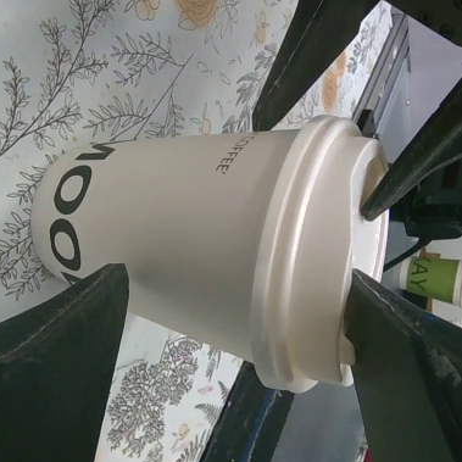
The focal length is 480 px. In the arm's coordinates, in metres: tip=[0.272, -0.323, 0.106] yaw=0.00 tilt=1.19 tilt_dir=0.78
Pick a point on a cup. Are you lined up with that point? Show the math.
Cup: at (239, 233)
Spot straight below the gripper: (51, 246)
Error right in the image: about -0.016 m (measured in the arm's xy plane; from this camera angle, the point appears right of the landing spot)
Error up in the image: about 0.018 m
Image right, in the arm's axes = (cos(yaw), sin(yaw)) = (cos(0.00), sin(0.00)) = (1.000, 0.000)
Image up, in the arm's axes = (-sin(yaw), cos(yaw)) = (0.000, 1.000)
Move = error right * image right + error up * image up = -0.016 * (1.000, 0.000) + 0.018 * (0.000, 1.000) = (-0.016, 0.018) m
Goal = tip + move = (0.272, -0.323) + (-0.016, 0.018) = (0.256, -0.305) m
Distance to move = sqrt((-0.016)^2 + 0.018^2) = 0.024 m
Lined up (within 0.02 m)? 0.024 >= 0.02, so no
